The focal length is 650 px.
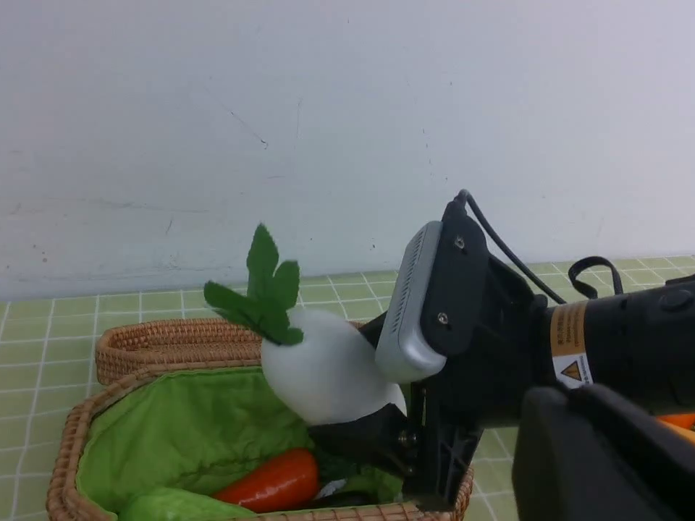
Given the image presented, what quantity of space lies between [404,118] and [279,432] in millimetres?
404

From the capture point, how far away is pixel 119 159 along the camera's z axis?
0.693 metres

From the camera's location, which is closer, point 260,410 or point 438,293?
point 438,293

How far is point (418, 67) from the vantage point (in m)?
0.736

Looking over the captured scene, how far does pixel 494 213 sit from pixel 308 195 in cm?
25.5

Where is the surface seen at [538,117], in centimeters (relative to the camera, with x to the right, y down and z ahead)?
(23.0, -17.3, 81.0)

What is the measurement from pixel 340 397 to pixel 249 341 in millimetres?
337

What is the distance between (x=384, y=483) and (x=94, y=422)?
0.213 metres

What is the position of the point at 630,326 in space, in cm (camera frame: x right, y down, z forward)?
(11.9, 2.8, 28.3)

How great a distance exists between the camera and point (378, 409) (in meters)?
0.309

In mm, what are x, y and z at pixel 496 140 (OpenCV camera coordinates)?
(181, -146, 813)

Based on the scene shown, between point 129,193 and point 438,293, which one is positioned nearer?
point 438,293

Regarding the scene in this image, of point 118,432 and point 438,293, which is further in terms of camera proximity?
point 118,432

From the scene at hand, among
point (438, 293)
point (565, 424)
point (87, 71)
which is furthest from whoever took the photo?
point (87, 71)

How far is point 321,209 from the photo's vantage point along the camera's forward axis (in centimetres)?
80.3

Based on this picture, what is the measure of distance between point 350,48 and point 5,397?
0.494m

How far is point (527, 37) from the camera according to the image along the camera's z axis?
74.8cm

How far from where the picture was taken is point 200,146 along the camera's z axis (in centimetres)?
71.3

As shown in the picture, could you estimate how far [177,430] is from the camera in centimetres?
50.3

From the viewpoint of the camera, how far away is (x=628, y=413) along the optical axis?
10.4 centimetres

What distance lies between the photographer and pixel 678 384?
269 millimetres

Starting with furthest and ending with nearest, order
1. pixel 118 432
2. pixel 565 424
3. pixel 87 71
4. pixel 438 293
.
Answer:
pixel 87 71
pixel 118 432
pixel 438 293
pixel 565 424

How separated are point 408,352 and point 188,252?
566mm
